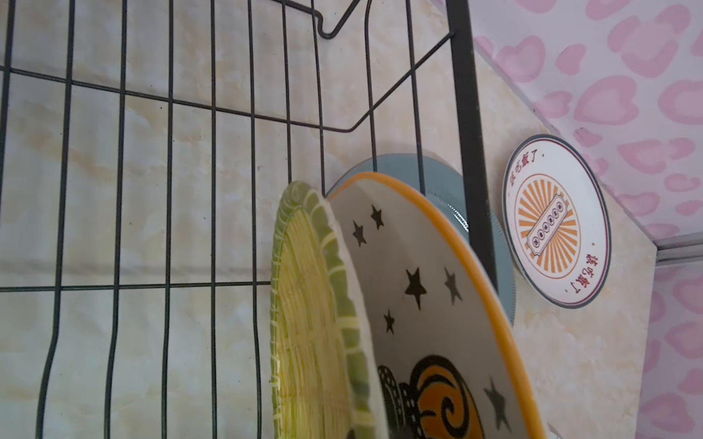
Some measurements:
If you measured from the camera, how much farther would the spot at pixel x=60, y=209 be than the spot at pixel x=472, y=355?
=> 0.127 m
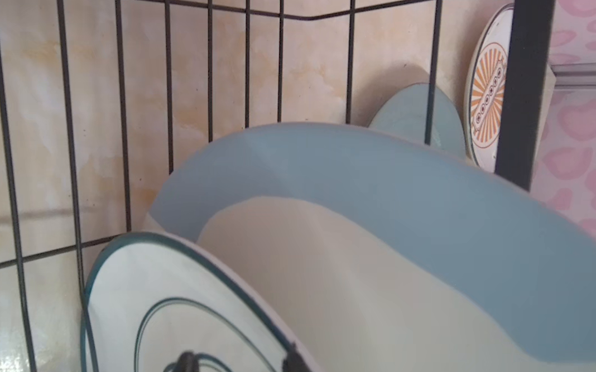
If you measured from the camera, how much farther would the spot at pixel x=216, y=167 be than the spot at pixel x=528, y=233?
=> 0.045 m
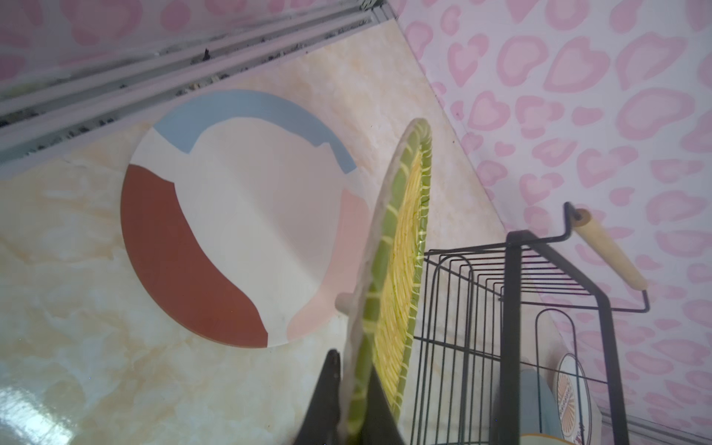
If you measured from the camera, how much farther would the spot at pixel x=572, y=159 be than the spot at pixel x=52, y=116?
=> 0.245 m
